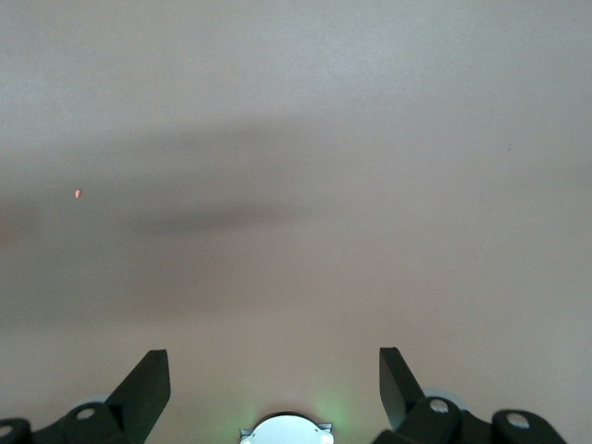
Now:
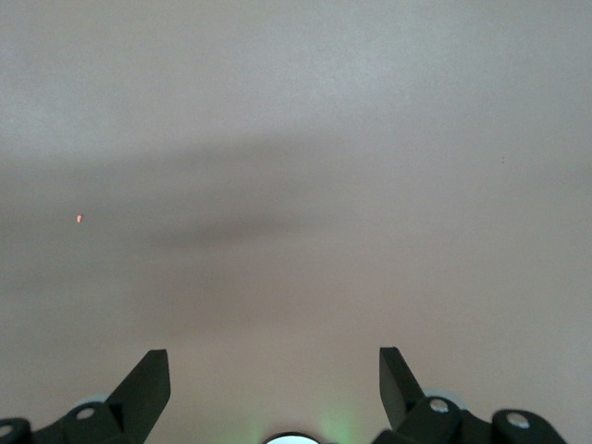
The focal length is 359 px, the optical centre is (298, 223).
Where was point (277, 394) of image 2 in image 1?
[273, 375]
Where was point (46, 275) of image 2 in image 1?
[42, 251]
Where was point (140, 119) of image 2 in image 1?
[142, 93]
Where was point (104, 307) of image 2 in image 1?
[101, 285]
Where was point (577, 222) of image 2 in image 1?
[576, 212]
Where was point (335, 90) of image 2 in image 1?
[344, 70]
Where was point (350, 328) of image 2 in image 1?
[348, 312]
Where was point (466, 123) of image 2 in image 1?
[474, 109]
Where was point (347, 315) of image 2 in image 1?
[346, 299]
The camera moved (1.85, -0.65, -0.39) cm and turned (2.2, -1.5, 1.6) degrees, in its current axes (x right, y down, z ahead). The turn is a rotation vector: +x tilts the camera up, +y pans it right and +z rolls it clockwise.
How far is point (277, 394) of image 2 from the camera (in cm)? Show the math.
Same point in image 1: (273, 375)
Lens distortion: small
Corrected for the turn = (273, 375) rotated by (-2.2, 1.5, -1.6) degrees = (287, 392)
Disparity in x = 287 - 277 = 10 px
Pixels from centre = 287 - 298 = -11 px
Depth = (focal length · move right - pixels from centre · move ahead) / disparity = (359 · 1.85 - (-11) · (-0.39)) / 10 = (664.15 - 4.29) / 10 = 659.86 / 10 = 66.0 cm
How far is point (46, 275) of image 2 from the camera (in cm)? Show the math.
Same point in image 1: (42, 251)
Lens distortion: small
Corrected for the turn = (42, 251) rotated by (-2.2, 1.5, -1.6) degrees = (56, 271)
Disparity in x = 56 - 46 = 10 px
Pixels from centre = 56 - 298 = -242 px
Depth = (focal length · move right - pixels from centre · move ahead) / disparity = (359 · 1.85 - (-242) · (-0.39)) / 10 = (664.15 - 94.38) / 10 = 569.77 / 10 = 57.0 cm
